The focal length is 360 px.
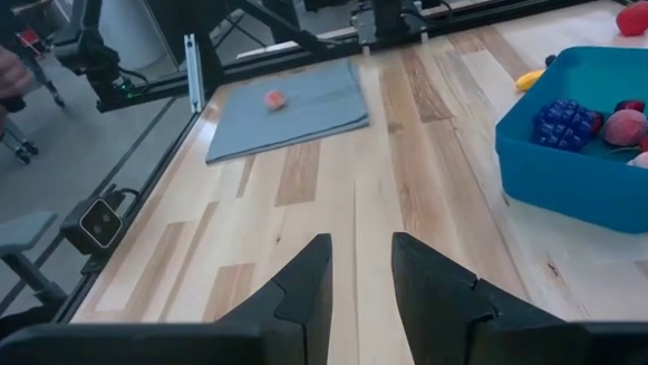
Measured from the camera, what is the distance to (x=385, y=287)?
0.939 ft

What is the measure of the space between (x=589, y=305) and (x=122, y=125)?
10.528ft

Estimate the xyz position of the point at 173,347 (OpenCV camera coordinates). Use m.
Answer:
(-0.015, 0.016, 0.035)

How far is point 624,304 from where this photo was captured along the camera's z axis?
0.762ft

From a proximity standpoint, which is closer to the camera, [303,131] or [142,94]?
[303,131]

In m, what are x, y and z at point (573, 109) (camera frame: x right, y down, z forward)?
(0.228, -0.066, 0.324)

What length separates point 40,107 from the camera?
376.7cm

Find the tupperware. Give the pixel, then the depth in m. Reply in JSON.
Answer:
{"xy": [578, 188], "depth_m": 0.268}

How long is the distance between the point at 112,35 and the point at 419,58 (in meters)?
3.875

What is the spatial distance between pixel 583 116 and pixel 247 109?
465 millimetres

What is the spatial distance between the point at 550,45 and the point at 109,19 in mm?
4031

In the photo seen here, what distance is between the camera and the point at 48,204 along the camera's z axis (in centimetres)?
215.3

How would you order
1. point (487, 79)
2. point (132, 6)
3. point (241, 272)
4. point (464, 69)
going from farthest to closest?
point (132, 6), point (464, 69), point (487, 79), point (241, 272)

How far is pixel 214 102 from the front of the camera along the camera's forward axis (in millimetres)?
677

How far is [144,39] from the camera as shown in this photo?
3.608 meters

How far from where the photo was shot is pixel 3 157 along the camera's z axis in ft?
9.548

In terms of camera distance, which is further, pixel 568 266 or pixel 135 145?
pixel 135 145

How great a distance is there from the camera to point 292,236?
14.01 inches
